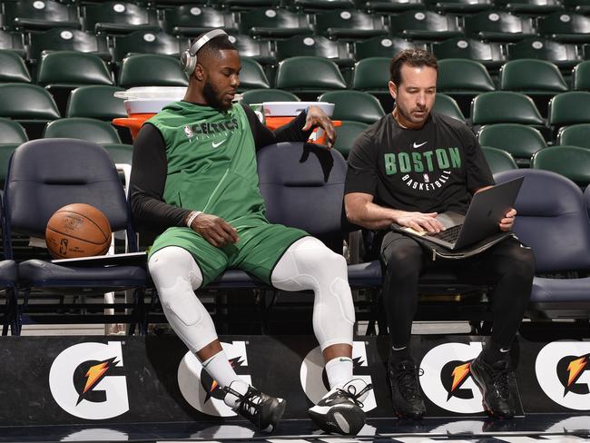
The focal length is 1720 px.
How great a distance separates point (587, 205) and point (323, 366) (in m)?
2.35

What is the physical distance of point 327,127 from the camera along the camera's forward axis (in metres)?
6.94

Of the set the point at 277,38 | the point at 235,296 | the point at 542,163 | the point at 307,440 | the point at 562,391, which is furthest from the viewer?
the point at 277,38

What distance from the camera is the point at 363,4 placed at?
1703 centimetres

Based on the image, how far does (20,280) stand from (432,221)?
5.12ft

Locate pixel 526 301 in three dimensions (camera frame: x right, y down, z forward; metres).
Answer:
(0.84, 0.29, 6.23)

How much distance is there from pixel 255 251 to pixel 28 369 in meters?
0.96

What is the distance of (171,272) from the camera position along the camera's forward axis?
5805 millimetres

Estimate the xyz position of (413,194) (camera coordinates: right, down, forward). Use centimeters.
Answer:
(47, -11, 683)

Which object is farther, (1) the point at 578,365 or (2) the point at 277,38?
(2) the point at 277,38

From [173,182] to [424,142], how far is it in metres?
1.05

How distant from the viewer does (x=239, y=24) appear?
51.4 feet

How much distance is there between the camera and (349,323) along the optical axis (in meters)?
5.83

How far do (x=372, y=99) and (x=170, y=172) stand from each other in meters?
5.51

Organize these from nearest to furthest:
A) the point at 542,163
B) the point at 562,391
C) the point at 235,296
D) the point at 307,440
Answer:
1. the point at 307,440
2. the point at 562,391
3. the point at 235,296
4. the point at 542,163

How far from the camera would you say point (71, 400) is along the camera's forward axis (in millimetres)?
5910

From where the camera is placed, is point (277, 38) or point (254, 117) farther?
point (277, 38)

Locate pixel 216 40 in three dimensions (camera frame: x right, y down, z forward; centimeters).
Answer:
(-31, -72, 681)

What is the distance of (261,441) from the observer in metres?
5.36

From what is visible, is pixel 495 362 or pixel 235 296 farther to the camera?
pixel 235 296

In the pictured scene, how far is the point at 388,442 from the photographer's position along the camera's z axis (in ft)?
17.6

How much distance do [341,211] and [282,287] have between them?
1.40m

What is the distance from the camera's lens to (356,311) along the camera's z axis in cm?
726
